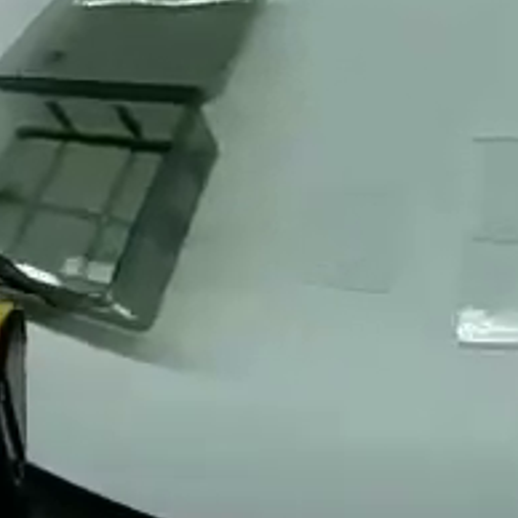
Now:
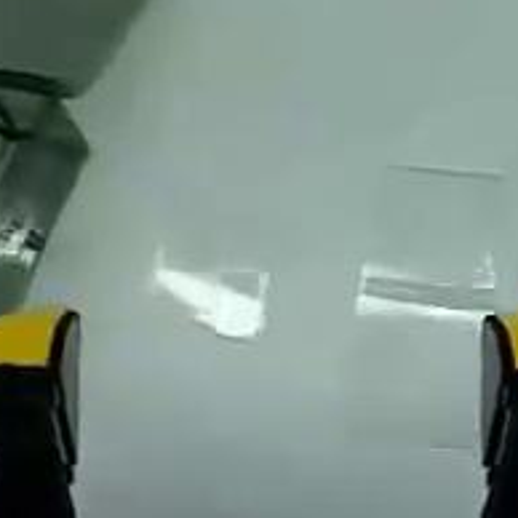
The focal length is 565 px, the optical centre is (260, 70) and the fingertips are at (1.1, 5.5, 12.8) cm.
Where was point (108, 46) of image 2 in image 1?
[228, 64]
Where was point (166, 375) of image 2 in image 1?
[307, 337]
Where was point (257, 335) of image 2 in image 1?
[382, 295]
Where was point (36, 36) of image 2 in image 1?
[154, 56]
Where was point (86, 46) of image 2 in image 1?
[206, 65]
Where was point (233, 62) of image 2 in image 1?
[334, 75]
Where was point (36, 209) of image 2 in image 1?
[175, 206]
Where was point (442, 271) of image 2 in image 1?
out of view
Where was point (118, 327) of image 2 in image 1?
[259, 301]
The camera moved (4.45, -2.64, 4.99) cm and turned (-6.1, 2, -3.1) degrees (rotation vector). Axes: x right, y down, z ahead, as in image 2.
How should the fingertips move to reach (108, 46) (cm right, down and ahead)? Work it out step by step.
In image 1: (228, 64)
Lens distortion: small
Corrected for the turn = (228, 64) rotated by (6.1, -2, 3.1) degrees = (210, 1)
Shift in x = 210 - 108 = 102 px
Pixels from centre = 210 - 260 = -50 px
Depth = (focal length × move right - pixels from centre × move ahead) / shift = (565 × 4.45 - (-50) × 4.99) / 102 = (2514.25 - (-249.5)) / 102 = 2763.75 / 102 = 27.1 cm
Right of the camera ≈ -7.5 cm
Down from the camera ≈ -1.2 cm
From the fingertips = (right, down, depth) - fingertips = (-7.5, -1.2, 27.1) - (1.1, 5.5, 12.8) = (-8.6, -6.7, 14.3) cm
If I closed now, would that point be between the fingertips? no
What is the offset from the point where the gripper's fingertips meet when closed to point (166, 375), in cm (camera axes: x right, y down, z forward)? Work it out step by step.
In image 1: (307, 337)
Lens distortion: too large to triangulate
Depth ≈ 18.6 cm
Right of the camera ≈ -3.5 cm
Down from the camera ≈ 11.4 cm
From the fingertips = (right, down, depth) - fingertips = (-3.5, 11.4, 18.6) - (1.1, 5.5, 12.8) = (-4.6, 5.9, 5.8) cm
If I closed now, would that point be between the fingertips? no
